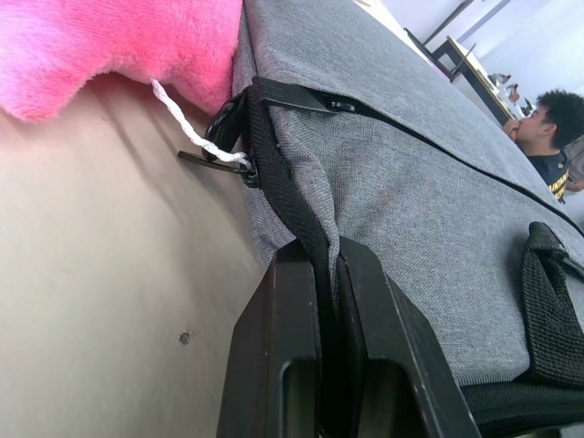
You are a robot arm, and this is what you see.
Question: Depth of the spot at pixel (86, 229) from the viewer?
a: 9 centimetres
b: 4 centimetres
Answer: a

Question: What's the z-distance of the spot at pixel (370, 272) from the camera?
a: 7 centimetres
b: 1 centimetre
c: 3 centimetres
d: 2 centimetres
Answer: a

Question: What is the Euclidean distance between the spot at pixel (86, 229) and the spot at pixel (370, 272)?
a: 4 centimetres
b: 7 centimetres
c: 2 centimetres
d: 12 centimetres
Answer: b

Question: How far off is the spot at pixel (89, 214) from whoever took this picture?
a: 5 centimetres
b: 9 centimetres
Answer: b

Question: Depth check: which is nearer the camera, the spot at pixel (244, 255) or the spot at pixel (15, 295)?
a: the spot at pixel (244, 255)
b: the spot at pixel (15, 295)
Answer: b

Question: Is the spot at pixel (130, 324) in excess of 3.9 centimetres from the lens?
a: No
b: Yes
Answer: b

